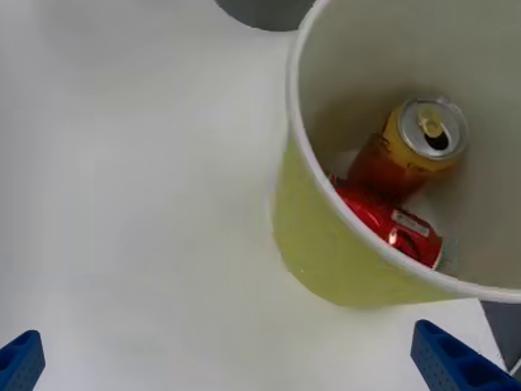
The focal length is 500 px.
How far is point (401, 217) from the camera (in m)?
0.434
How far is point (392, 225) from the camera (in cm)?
42.6
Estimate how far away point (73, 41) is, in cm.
54.2
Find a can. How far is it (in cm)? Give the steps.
Position in the image: (415, 143)
Edge pixels: (379, 193), (453, 103)
Apparent size = sqrt((453 - 379)^2 + (193 - 103)^2) = 117 px
Physical size: about 9.4 cm
Depth = focal length * physical size / apparent size = 500 * 9.4 / 117 = 40.2 cm
